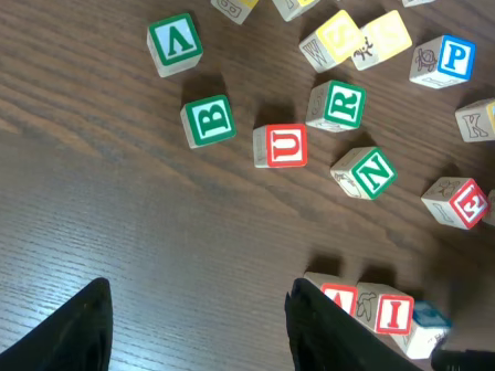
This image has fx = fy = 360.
Judging by the image, how wide do you think the block at (365, 176) is? Answer: 4.0 cm
Tell me how far into the scene the wooden cube at (453, 199) sits, measured from the camera. Answer: 27.6 cm
Work out how far the block at (365, 176) is from the camera's viewpoint. Answer: 26.4 cm
